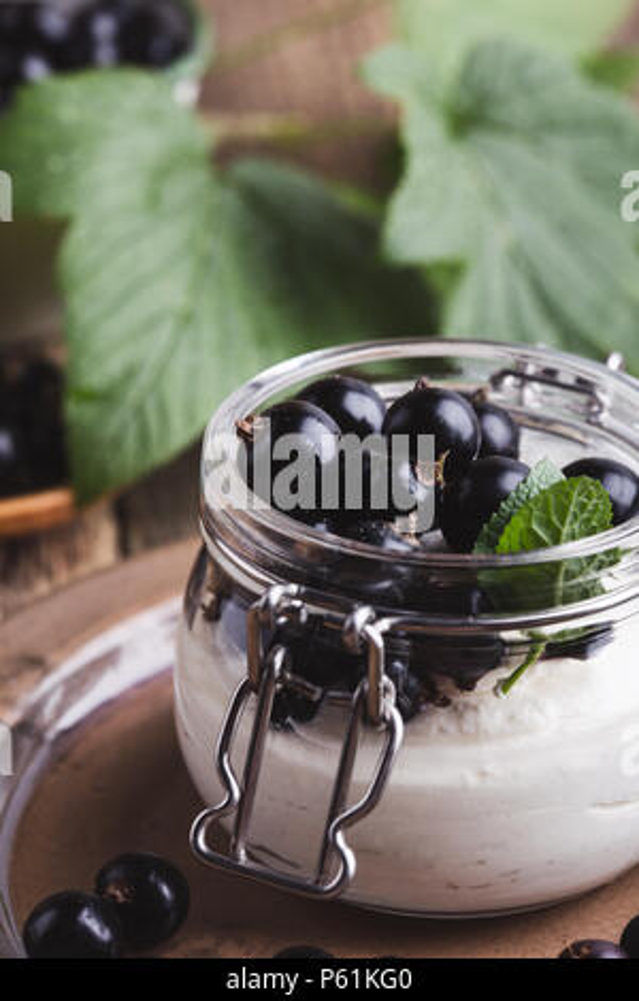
Input: Any idea how wide the metal clasp is?
Output: 2.3 centimetres
Input: Estimate the green mint sprig located at <544, 533>'s real width, not how big it looks in the image.
Output: 1.8 centimetres
Input: What depth would a depth sensor at the camera report for the green leaf located at <207, 307>?
Output: 46.1 centimetres
Input: Can I get the width of the black currant berry located at <299, 450>?
Output: 1.2 centimetres
Input: Determine the distance from the cluster of black currants located at <392, 427> to the berry on table located at <73, 927>.
Output: 8.5 centimetres
